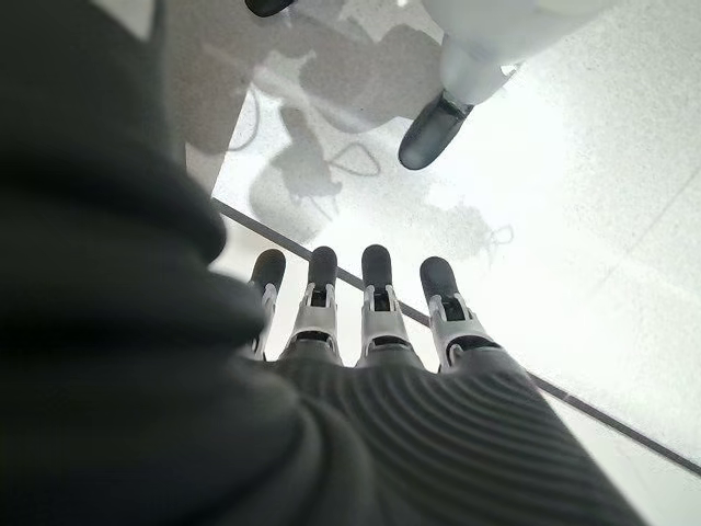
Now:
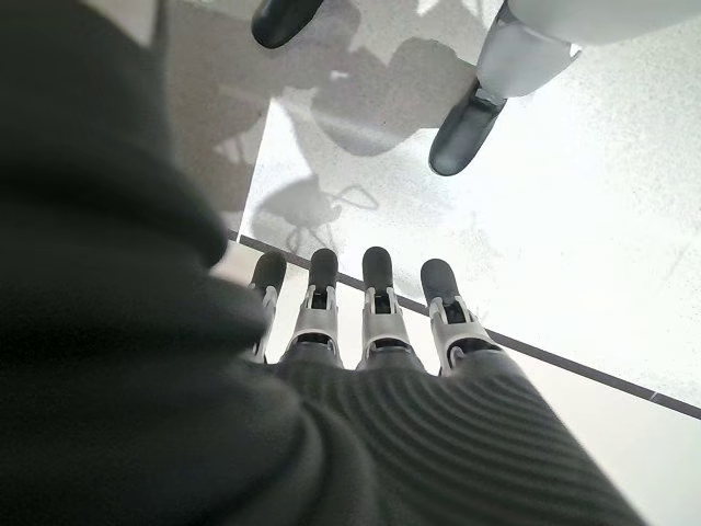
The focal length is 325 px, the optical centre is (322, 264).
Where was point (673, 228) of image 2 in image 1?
[606, 248]
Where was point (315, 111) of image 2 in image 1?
[297, 87]
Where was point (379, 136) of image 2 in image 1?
[355, 122]
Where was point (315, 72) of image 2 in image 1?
[301, 49]
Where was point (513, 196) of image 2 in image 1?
[469, 198]
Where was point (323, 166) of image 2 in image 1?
[299, 142]
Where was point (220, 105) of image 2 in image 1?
[204, 65]
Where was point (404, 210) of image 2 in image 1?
[369, 197]
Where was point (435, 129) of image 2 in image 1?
[408, 122]
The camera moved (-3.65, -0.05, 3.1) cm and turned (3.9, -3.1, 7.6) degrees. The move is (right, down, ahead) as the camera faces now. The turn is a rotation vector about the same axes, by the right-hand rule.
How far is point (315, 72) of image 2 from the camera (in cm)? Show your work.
Same point in image 1: (301, 49)
Lens distortion: small
Without the rotation = (301, 49) rotated by (-3.9, 3.1, -7.6) degrees = (294, 83)
Disparity in x = 294 - 315 = -21 px
Pixels from centre = 294 - 322 = -28 px
Depth = (focal length · move right - pixels from centre · move ahead) / disparity = (325 · (-3.65) - (-28) · 3.1) / (-21) = (-1186.25 - (-86.8)) / (-21) = -1099.45 / (-21) = 52.4 cm
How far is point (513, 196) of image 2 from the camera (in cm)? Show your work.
Same point in image 1: (469, 198)
Lens distortion: small
Without the rotation = (469, 198) rotated by (-3.9, 3.1, -7.6) degrees = (480, 199)
Disparity in x = 480 - 513 = -33 px
Pixels from centre = 480 - 322 = 158 px
Depth = (focal length · move right - pixels from centre · move ahead) / disparity = (325 · (-3.65) - 158 · 3.1) / (-33) = (-1186.25 - 489.8) / (-33) = -1676.05 / (-33) = 50.8 cm
